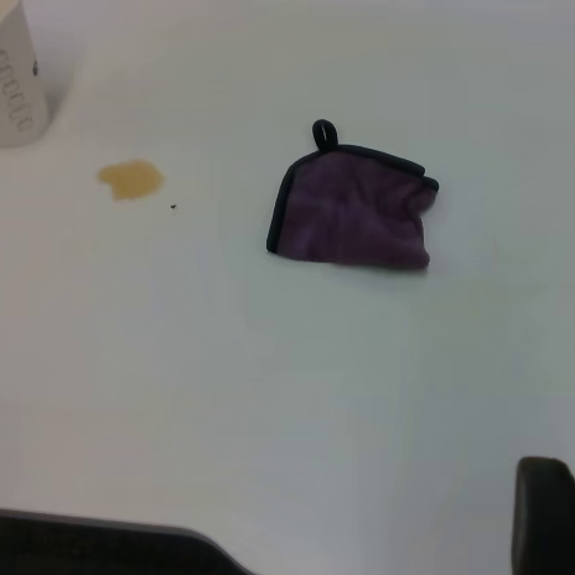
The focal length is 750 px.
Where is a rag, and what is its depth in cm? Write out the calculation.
Position in the image: (352, 223)
Edge pixels: (282, 183), (422, 215)
Span in pixels = sqrt((422 - 282)**2 + (215 - 183)**2) = 144 px
Physical span ~ 11.2 cm
Distance from the camera = focal length * physical span / span in pixels = 750 * 11.2 / 144 = 58.3 cm
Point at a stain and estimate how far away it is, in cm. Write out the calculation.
Position in the image: (130, 181)
Edge pixels: (108, 184), (163, 174)
Span in pixels = sqrt((163 - 108)**2 + (184 - 174)**2) = 56 px
Physical span ~ 4.2 cm
Distance from the camera = focal length * physical span / span in pixels = 750 * 4.2 / 56 = 56.2 cm
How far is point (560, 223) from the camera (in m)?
0.593
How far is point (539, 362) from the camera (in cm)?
52.9
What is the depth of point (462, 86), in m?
0.665
